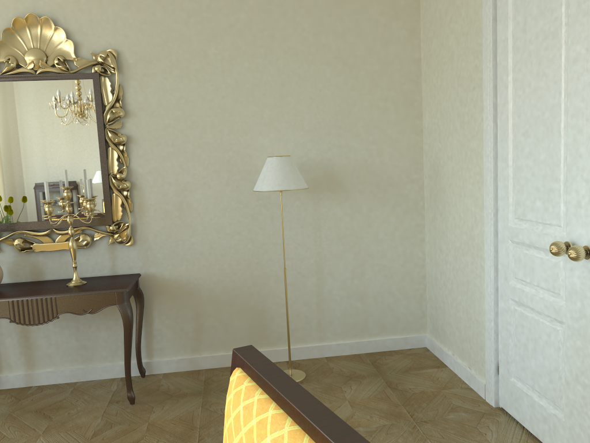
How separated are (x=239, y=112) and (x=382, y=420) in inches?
89.0

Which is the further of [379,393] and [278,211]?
[278,211]

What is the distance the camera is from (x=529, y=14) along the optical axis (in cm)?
250

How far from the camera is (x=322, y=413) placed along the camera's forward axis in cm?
84

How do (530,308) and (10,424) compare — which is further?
(10,424)

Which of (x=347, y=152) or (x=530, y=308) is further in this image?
(x=347, y=152)

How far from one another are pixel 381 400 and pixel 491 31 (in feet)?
7.41

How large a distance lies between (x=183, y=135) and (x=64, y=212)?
0.98 meters

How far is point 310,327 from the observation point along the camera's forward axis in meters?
3.93

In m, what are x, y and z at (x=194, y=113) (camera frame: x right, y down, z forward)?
(-0.72, -0.77, 3.65)

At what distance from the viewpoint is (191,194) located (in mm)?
3706

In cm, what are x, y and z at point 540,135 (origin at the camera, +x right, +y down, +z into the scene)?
(119, -42, 247)

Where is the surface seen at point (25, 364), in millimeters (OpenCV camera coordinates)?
(-1938, 1026, 3677)

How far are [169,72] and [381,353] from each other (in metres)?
2.62

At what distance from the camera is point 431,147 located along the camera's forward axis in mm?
3741

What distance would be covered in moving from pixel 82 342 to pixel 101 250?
689 mm

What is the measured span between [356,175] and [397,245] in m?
0.63

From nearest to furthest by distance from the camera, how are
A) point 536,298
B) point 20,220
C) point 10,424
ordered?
point 536,298
point 10,424
point 20,220

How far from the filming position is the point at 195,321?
12.5 feet

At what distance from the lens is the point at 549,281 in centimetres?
247

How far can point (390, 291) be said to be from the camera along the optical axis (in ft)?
13.1

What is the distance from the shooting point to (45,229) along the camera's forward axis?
360 cm

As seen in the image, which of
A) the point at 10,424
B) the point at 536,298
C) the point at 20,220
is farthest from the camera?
the point at 20,220
